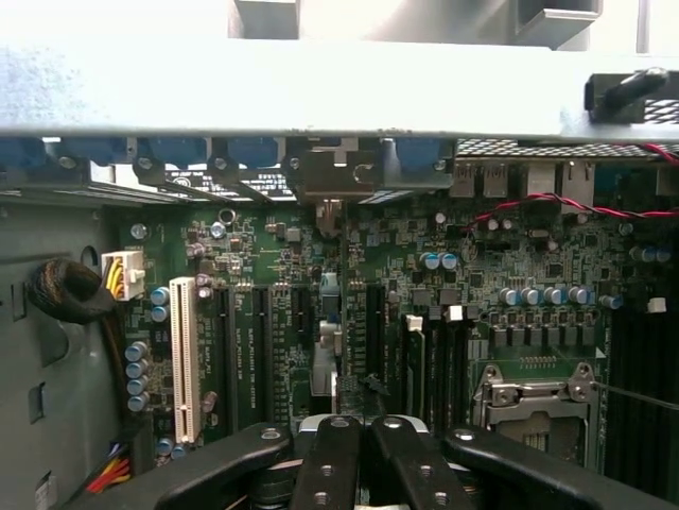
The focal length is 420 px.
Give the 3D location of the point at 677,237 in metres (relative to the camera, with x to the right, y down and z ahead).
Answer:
(0.196, -0.013, 0.239)

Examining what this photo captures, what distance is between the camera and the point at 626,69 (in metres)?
0.08

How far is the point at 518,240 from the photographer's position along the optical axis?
23.3 cm

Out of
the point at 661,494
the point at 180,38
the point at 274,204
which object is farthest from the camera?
the point at 661,494

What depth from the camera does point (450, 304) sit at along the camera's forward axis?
0.752ft

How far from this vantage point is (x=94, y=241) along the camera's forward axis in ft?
0.69

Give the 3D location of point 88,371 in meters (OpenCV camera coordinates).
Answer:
(-0.123, 0.055, 0.203)

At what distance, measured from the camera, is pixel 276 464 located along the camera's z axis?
0.313 ft

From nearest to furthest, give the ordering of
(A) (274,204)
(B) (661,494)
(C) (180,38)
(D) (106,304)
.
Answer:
(C) (180,38)
(D) (106,304)
(A) (274,204)
(B) (661,494)

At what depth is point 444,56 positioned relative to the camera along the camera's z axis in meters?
0.07

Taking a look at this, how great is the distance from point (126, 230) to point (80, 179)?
115mm

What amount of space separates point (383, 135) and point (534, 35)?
20.0cm

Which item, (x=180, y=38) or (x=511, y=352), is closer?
(x=180, y=38)

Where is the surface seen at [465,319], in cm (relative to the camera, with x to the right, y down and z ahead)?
(6.8, 3.2, 22.3)

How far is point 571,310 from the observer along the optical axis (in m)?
0.24

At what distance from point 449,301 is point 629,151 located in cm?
10.9

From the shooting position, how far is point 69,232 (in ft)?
0.62

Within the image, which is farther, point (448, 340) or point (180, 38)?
point (448, 340)

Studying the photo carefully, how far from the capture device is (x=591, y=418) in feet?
0.80

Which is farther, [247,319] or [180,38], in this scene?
[247,319]

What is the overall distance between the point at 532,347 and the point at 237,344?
168 millimetres

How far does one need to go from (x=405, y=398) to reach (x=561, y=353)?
95 millimetres

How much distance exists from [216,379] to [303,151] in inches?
6.33
